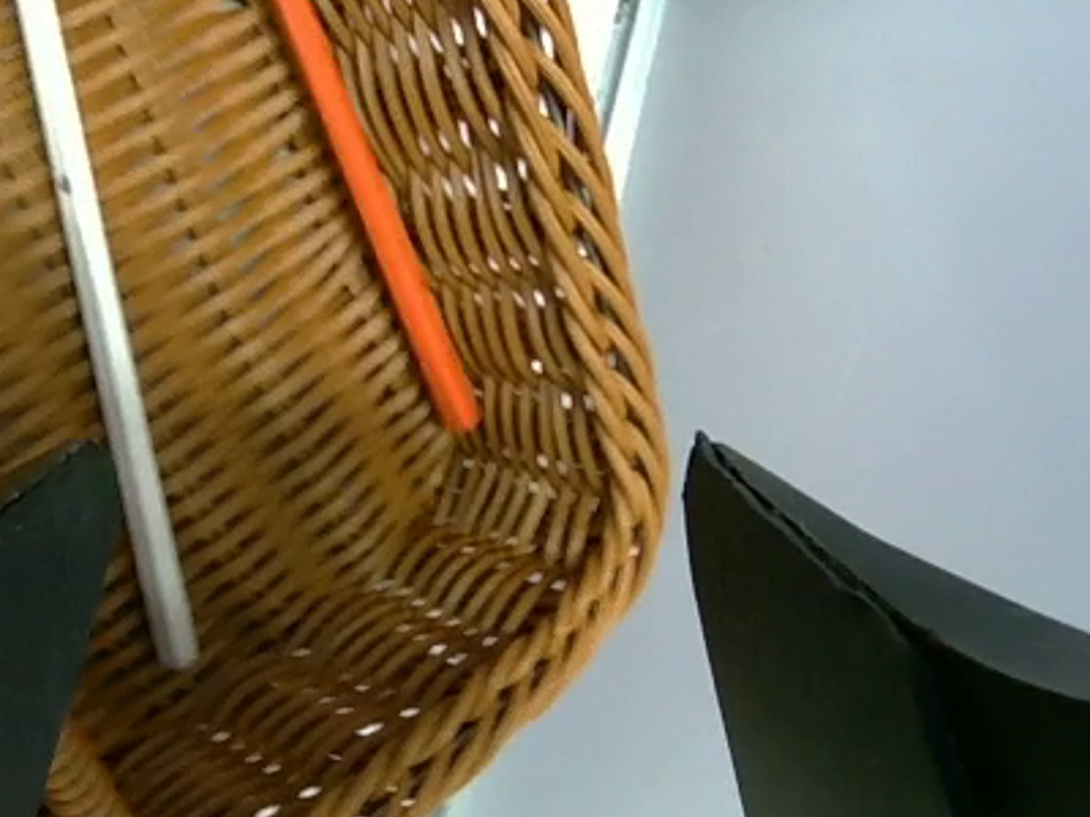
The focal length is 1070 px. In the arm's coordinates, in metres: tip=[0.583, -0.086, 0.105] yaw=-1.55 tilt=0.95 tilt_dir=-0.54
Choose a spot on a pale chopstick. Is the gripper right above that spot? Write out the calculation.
Pale chopstick: pixel (55, 140)
Going straight down, the gripper lands at: (183, 391)
Offset right in the picture ≈ -0.024 m
Offset up in the picture ≈ 0.048 m
Picture right, in the arm's axes = (cos(yaw), sin(yaw)) = (cos(-1.55), sin(-1.55)) = (0.021, -1.000)
Picture up, in the arm's axes = (-sin(yaw), cos(yaw)) = (1.000, 0.021)
Move = offset right · picture right + offset up · picture up = -0.024 · (0.021, -1.000) + 0.048 · (1.000, 0.021) = (0.047, 0.025) m
Target = tip + move = (0.583, -0.086) + (0.047, 0.025) = (0.630, -0.061) m
Length of the move = √(0.047² + 0.025²) = 0.053 m
Lined up (within 0.02 m)? 0.053 ≥ 0.02, so no
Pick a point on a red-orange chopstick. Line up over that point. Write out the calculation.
Red-orange chopstick: pixel (301, 28)
Going straight down, the gripper lands at: (183, 391)
Offset right in the picture ≈ 0.023 m
Offset up in the picture ≈ 0.071 m
Picture right, in the arm's axes = (cos(yaw), sin(yaw)) = (cos(-1.55), sin(-1.55)) = (0.021, -1.000)
Picture up, in the arm's axes = (-sin(yaw), cos(yaw)) = (1.000, 0.021)
Move = offset right · picture right + offset up · picture up = 0.023 · (0.021, -1.000) + 0.071 · (1.000, 0.021) = (0.071, -0.022) m
Target = tip + move = (0.583, -0.086) + (0.071, -0.022) = (0.654, -0.108) m
Length of the move = √(0.071² + (-0.022)²) = 0.074 m
Already lined up (within 0.02 m)? 0.074 ≥ 0.02, so no
